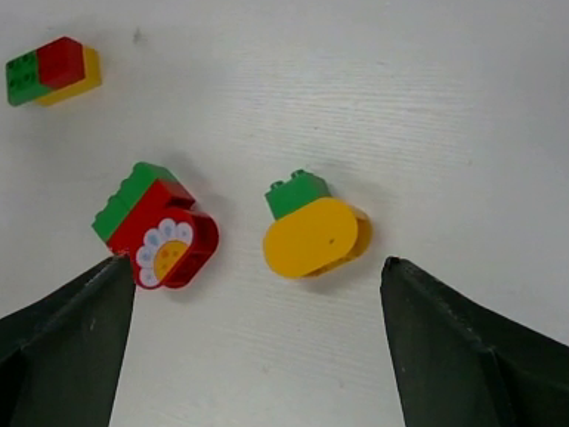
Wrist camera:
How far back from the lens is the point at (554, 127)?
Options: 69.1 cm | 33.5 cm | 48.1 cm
33.5 cm

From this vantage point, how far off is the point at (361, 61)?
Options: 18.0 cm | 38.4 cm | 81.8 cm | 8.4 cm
38.4 cm

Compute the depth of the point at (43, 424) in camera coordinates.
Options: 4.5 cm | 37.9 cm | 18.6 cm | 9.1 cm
9.1 cm

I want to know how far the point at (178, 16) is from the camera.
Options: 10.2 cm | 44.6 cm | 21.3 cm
44.6 cm

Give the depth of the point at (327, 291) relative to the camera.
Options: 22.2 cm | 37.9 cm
37.9 cm

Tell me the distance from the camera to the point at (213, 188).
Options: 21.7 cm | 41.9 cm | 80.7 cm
41.9 cm

